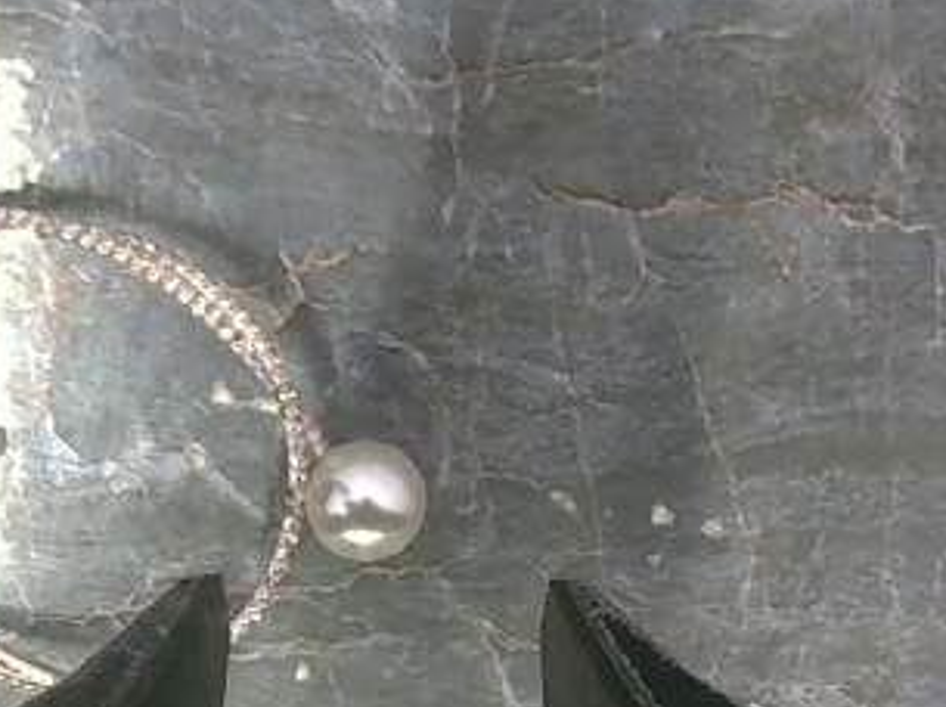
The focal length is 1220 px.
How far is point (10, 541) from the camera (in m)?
0.168
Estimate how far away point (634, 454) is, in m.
0.161
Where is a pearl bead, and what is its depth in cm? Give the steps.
Location: (364, 494)
Endpoints: (308, 500), (426, 500)
Size in pixels = 426 - 308 = 118 px
Actual size ≈ 1.6 cm
Depth = focal length · actual size / size in pixels = 1220 · 1.6 / 118 = 16.5 cm
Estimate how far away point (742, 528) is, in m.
0.164
